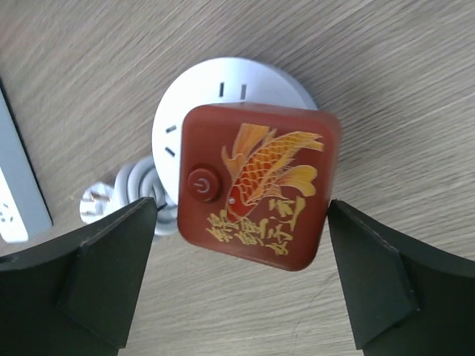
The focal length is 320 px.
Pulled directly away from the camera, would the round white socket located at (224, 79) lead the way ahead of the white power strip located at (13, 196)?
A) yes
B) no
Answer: B) no
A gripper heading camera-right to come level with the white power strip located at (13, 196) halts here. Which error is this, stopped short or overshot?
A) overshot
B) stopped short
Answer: A) overshot
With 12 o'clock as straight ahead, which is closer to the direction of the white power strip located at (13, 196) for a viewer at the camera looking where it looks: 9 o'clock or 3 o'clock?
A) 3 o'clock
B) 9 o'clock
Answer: B) 9 o'clock
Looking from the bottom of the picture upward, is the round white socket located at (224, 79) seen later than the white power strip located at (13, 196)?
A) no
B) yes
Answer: B) yes
